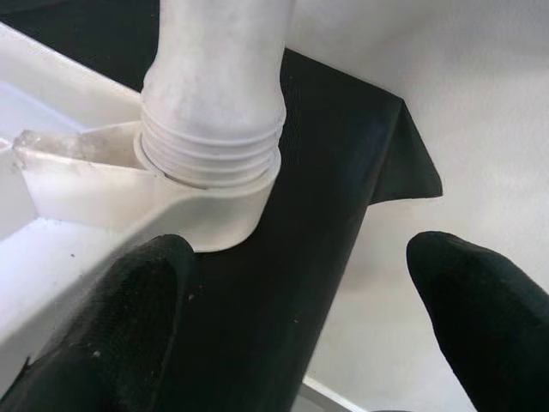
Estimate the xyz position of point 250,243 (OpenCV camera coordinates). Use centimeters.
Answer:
(-1.5, 2.1, 19.0)

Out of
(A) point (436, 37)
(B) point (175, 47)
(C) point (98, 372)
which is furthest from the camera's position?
(A) point (436, 37)

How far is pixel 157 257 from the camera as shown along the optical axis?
81mm

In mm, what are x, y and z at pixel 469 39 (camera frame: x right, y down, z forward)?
(166, -143, 300)

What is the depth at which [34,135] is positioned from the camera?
0.486 feet

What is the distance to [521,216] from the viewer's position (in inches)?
13.82

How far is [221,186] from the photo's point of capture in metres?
0.149

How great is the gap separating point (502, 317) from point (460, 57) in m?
0.309

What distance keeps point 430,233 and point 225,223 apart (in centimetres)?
9.5

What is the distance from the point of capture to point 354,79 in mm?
340

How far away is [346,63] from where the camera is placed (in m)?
0.352

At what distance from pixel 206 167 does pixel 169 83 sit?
0.034 m

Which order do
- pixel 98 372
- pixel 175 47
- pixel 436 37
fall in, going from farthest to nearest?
pixel 436 37 → pixel 175 47 → pixel 98 372

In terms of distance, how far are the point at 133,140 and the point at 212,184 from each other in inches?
1.82

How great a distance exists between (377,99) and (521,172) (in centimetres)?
15.5

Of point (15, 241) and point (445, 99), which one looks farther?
point (445, 99)

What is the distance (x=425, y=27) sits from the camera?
0.309 metres

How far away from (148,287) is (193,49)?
0.291 feet

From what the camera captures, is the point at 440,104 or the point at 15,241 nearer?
the point at 15,241

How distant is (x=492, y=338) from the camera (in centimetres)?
6.9

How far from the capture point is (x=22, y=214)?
0.536 feet

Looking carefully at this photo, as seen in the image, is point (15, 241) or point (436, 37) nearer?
point (15, 241)

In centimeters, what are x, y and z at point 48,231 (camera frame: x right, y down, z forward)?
(-10.9, 1.2, 16.6)
